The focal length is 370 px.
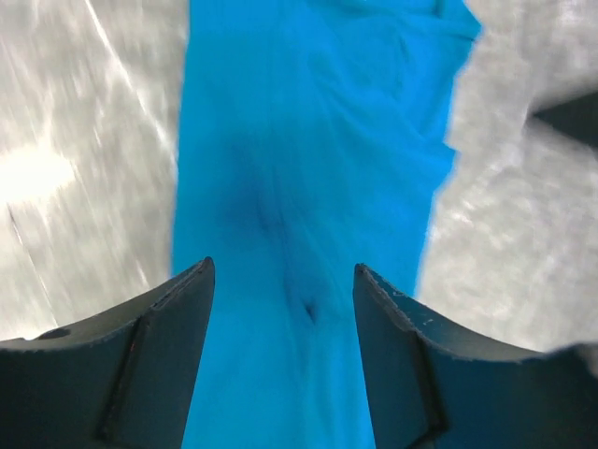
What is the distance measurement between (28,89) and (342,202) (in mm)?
206

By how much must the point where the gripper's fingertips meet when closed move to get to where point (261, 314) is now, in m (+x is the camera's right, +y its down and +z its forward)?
(-0.020, 0.045, 0.113)

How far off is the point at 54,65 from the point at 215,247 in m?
0.136

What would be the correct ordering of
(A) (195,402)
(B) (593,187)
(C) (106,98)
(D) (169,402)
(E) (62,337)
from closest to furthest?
(E) (62,337) < (D) (169,402) < (C) (106,98) < (A) (195,402) < (B) (593,187)

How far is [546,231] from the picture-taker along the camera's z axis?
40.1 centimetres

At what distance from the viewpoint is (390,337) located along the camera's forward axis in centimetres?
9.2

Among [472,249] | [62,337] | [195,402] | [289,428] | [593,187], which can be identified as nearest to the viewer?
[62,337]

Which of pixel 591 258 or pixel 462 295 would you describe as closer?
pixel 462 295

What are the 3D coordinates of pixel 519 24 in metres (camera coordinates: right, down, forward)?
(0.213, -0.193, 0.346)

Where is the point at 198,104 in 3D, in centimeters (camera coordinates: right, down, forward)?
(-6.3, -7.8, 23.1)

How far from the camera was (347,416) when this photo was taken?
12.12 inches

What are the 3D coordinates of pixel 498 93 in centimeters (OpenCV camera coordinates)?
(19.1, -12.7, 34.5)

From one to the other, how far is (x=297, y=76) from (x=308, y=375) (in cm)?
22.5

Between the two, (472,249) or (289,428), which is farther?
(472,249)

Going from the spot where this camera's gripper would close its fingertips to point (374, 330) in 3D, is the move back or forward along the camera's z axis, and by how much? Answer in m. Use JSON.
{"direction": "back", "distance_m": 0.038}

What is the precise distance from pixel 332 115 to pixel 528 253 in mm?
278

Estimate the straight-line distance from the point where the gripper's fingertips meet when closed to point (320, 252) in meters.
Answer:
0.130

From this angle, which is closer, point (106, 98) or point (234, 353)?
point (106, 98)

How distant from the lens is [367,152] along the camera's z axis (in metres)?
0.286

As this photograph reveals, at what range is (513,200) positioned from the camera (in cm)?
37.2

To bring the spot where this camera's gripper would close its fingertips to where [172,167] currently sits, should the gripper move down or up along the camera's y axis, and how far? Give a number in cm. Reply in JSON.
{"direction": "up", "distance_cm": 5.5}

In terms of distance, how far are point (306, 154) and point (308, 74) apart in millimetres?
57

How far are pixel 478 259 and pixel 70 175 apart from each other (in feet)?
1.150

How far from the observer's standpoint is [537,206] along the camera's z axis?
0.390 m

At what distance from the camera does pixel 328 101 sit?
0.882ft

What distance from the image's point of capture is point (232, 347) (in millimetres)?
256

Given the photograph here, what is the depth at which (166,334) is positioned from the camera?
97mm
